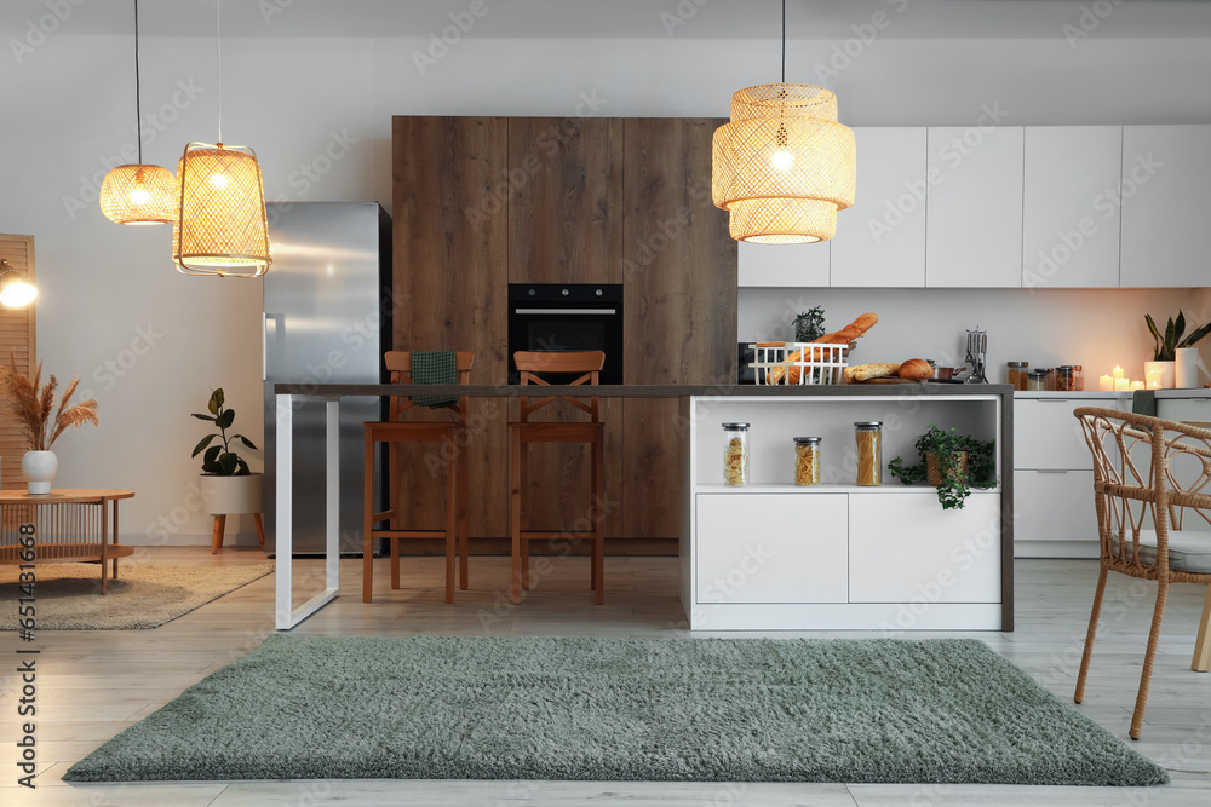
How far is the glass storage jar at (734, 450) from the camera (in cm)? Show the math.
Opposite edges: (735, 422), (735, 485)
Actual size: about 21.6 cm
Size in pixels = 485 - 422 = 63 px
Focal length: about 890 px
Depth = focal length * actual size / size in pixels = 890 * 21.6 / 63 = 305.1 cm
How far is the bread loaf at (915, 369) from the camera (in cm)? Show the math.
Opposite edges: (898, 367), (934, 372)
Actual size: about 12.2 cm
Size in pixels = sqrt((934 - 898)^2 + (372 - 367)^2) = 36 px
Depth = focal length * actual size / size in pixels = 890 * 12.2 / 36 = 301.6 cm
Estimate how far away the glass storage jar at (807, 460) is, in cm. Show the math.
Opposite edges: (807, 436), (808, 485)
Actual size: about 16.7 cm
Size in pixels = sqrt((808 - 807)^2 + (485 - 436)^2) = 49 px
Depth = focal length * actual size / size in pixels = 890 * 16.7 / 49 = 303.3 cm
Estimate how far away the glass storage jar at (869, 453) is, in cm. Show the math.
Opposite edges: (867, 421), (869, 485)
Actual size: about 22.2 cm
Size in pixels = sqrt((869 - 867)^2 + (485 - 421)^2) = 64 px
Depth = focal length * actual size / size in pixels = 890 * 22.2 / 64 = 308.7 cm
